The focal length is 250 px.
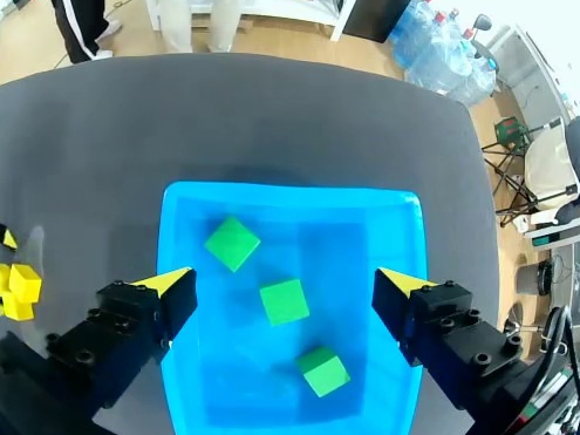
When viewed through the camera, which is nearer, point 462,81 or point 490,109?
point 462,81

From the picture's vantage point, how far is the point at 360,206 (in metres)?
0.156

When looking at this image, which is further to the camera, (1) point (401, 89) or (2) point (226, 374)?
(1) point (401, 89)

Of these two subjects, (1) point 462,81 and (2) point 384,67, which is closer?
(1) point 462,81

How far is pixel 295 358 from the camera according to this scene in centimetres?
19.1

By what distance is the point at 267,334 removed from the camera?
19.0cm

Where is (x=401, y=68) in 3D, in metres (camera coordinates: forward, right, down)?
(1.179, 0.673, -0.873)

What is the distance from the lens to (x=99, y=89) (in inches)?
7.88

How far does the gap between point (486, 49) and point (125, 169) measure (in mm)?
1839

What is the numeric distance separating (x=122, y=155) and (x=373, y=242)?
0.249 meters

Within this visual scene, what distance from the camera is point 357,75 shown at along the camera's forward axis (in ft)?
0.839

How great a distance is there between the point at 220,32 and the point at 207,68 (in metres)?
0.891

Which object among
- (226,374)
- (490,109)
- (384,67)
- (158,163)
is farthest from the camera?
(490,109)

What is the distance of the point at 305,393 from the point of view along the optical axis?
7.31 inches

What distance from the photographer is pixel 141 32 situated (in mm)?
961

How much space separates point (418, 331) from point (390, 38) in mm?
1700

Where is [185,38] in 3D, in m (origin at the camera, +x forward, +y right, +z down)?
(0.764, -0.447, -0.730)

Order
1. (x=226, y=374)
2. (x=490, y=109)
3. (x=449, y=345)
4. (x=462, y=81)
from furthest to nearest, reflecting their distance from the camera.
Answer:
(x=490, y=109), (x=462, y=81), (x=226, y=374), (x=449, y=345)

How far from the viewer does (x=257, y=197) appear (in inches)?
5.49

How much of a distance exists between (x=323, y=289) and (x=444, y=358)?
15.1cm

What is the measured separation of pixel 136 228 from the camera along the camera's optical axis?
0.190 metres

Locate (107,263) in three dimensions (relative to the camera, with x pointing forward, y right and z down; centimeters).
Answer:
(17.9, -16.5, 4.8)

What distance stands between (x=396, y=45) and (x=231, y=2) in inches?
40.72
